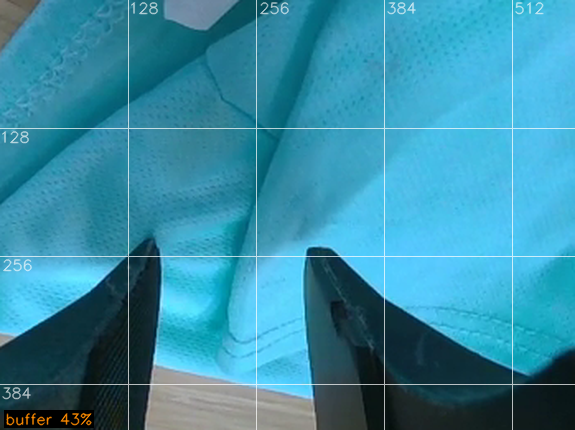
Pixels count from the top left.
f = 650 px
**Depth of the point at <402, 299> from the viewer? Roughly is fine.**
About 0.19 metres.

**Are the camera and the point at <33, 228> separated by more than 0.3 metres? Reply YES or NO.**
NO

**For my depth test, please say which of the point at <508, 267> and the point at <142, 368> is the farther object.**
The point at <508, 267> is deeper.

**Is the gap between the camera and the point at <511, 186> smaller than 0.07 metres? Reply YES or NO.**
NO

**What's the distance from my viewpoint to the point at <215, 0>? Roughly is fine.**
0.10 metres from the camera.

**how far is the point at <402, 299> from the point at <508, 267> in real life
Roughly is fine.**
Approximately 0.03 metres.

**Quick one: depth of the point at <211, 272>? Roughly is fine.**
It's roughly 0.16 metres from the lens.

